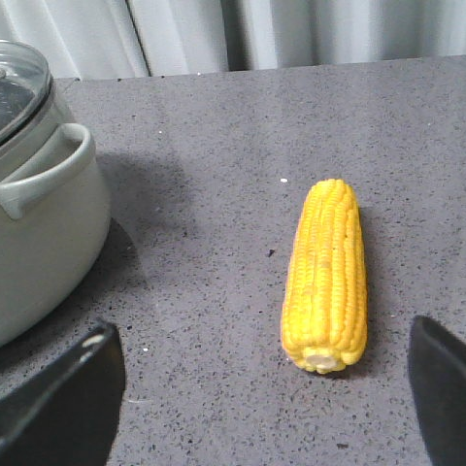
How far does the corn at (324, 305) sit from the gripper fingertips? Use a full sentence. The gap between the jaw tips and the corn at (324, 305) is about 162 mm.
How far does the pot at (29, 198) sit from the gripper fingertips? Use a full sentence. The gap between the jaw tips and the pot at (29, 198) is about 222 mm.
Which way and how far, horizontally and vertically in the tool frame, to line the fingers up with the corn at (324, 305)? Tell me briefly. It's 37 mm right and 70 mm down.
